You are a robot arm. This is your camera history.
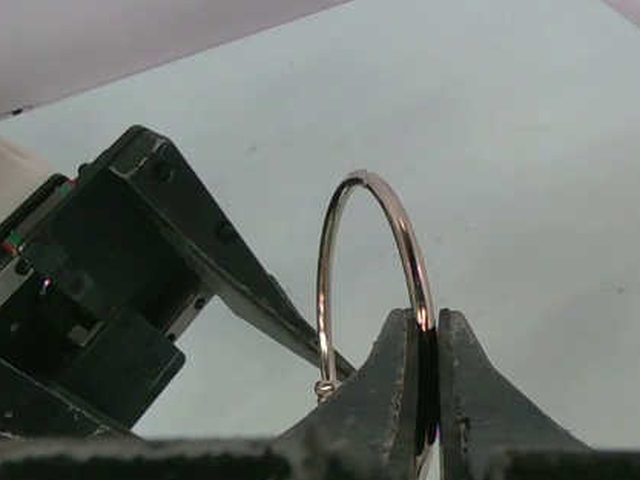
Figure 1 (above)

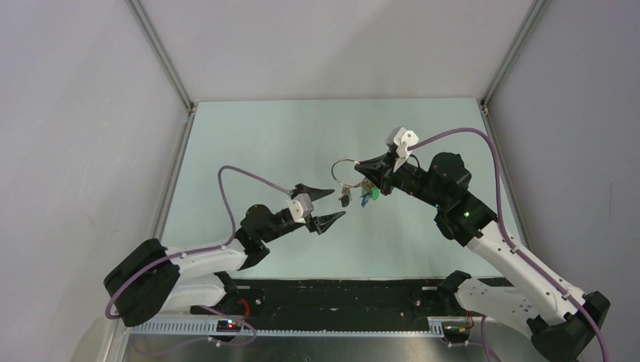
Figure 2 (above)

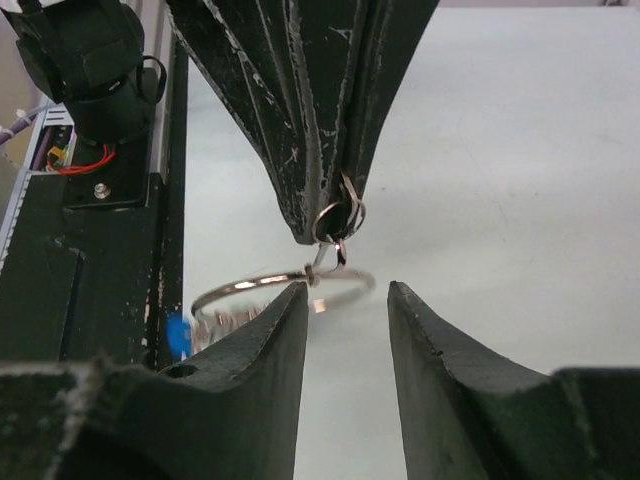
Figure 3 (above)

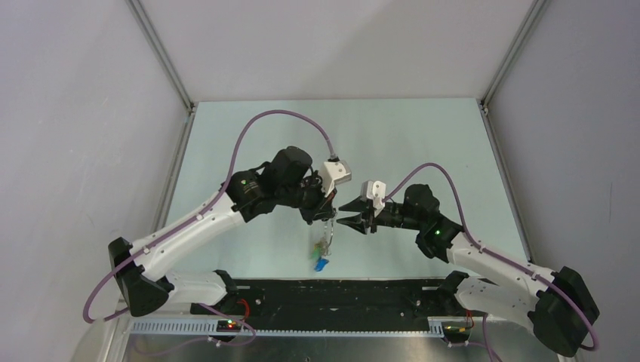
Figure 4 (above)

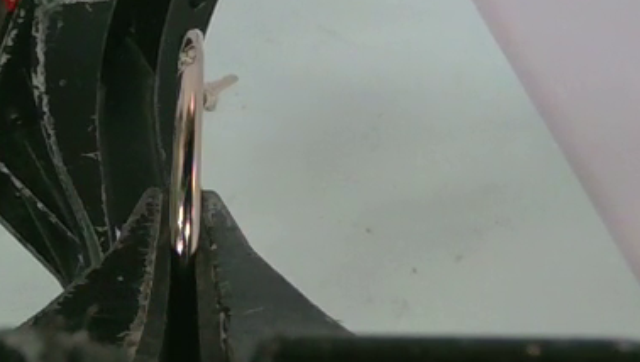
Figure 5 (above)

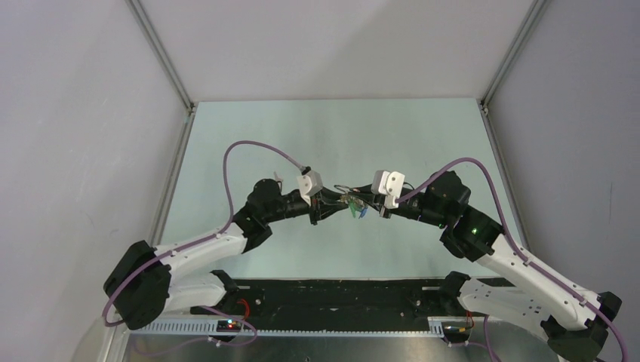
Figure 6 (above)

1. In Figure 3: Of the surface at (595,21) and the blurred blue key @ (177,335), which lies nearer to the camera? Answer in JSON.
{"value": "blurred blue key @ (177,335)"}
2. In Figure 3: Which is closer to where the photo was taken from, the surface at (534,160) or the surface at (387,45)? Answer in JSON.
{"value": "surface at (387,45)"}
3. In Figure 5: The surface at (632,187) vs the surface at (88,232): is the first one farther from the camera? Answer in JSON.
{"value": true}
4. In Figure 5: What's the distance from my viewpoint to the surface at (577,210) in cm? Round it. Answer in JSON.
{"value_cm": 74}
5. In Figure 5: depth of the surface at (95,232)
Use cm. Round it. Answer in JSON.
{"value_cm": 22}
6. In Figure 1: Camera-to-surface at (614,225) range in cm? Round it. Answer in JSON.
{"value_cm": 55}
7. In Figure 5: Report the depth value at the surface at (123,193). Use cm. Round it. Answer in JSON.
{"value_cm": 22}
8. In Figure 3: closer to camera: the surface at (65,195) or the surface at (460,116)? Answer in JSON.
{"value": "surface at (65,195)"}
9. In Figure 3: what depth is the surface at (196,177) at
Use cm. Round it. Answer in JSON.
{"value_cm": 44}
